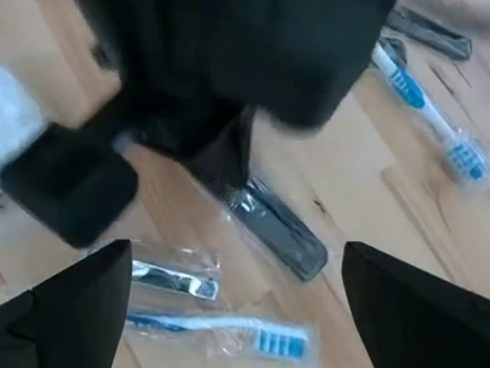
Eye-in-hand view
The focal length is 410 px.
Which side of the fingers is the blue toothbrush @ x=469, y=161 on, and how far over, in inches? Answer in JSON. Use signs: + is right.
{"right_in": 7.0}
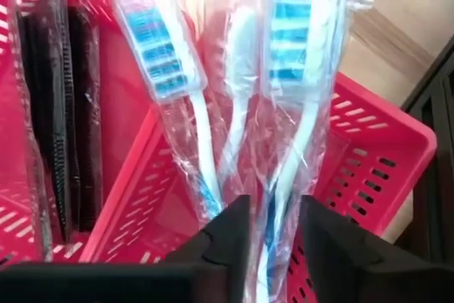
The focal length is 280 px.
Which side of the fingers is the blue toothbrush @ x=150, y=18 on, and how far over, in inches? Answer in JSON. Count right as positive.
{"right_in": -1.6}
